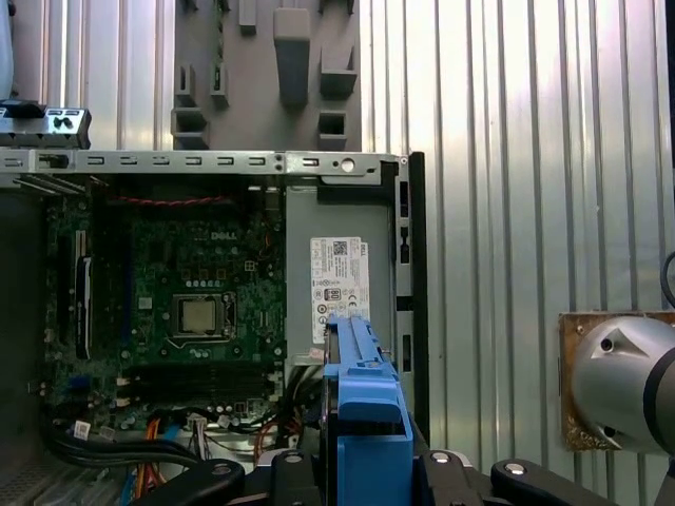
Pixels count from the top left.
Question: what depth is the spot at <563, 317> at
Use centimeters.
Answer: 47.8 centimetres.

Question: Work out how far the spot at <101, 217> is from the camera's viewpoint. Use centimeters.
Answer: 37.4 centimetres.

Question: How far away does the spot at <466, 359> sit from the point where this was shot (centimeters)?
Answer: 47.5 centimetres.

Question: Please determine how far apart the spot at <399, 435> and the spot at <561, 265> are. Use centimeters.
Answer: 45.4 centimetres.

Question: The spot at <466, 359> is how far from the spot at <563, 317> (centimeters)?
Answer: 12.3 centimetres.

